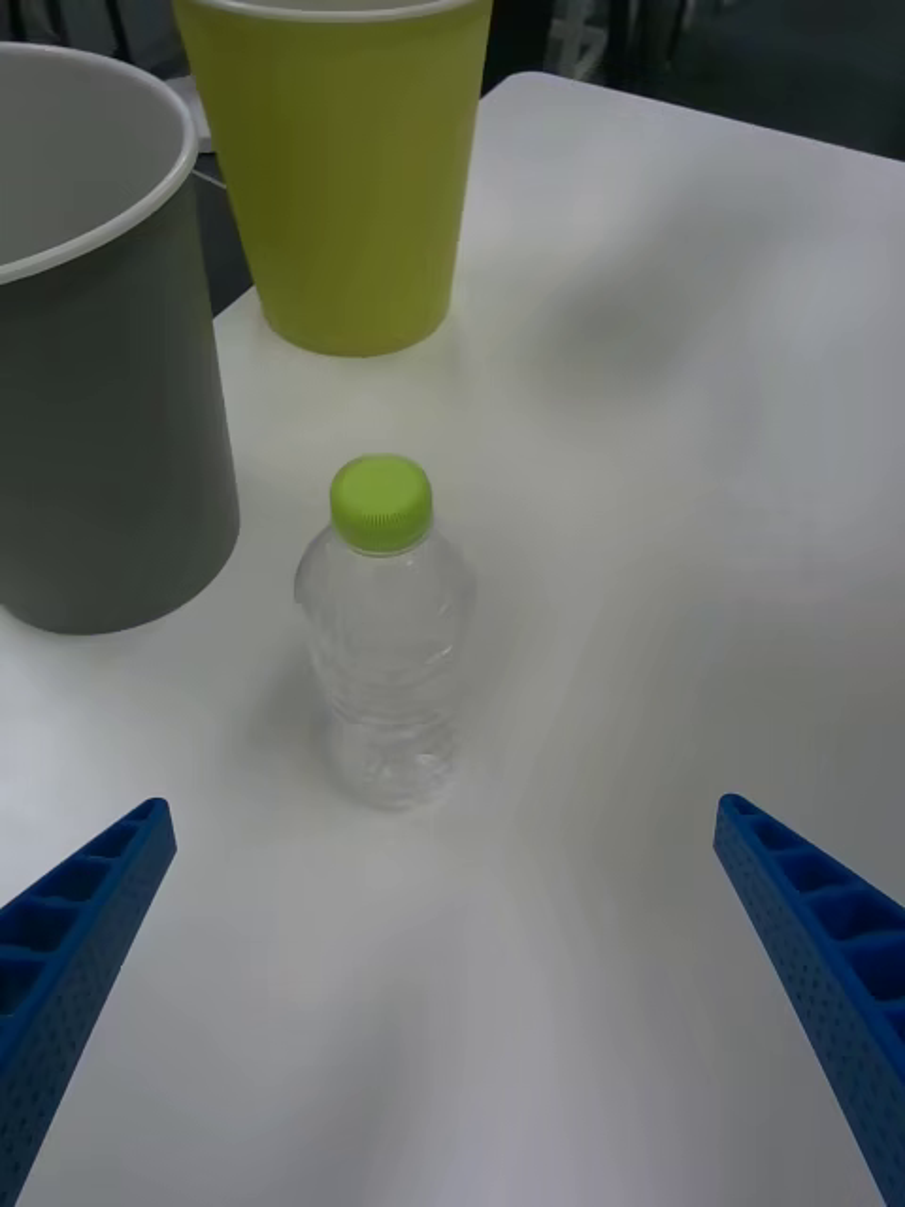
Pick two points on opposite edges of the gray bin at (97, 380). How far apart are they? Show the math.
Real size ≈ 28.0 cm
Edge pixels: (119, 63), (119, 630)
Size in the image = 630 - 63 = 567 px
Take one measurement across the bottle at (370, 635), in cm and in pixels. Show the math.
Real size ≈ 6.0 cm
Edge pixels: (310, 649), (468, 613)
Size in the image = sqrt((468 - 310)^2 + (649 - 613)^2) = 162 px
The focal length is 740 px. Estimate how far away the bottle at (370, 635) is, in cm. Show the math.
Distance from the camera = focal length * real size / size in the image = 740 * 6.0 / 162 = 27.4 cm
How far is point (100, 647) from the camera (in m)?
0.425
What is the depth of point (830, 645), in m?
0.448
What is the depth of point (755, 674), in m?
0.434
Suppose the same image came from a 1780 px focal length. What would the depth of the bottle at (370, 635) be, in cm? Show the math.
Distance from the camera = focal length * real size / size in the image = 1780 * 6.0 / 162 = 65.9 cm
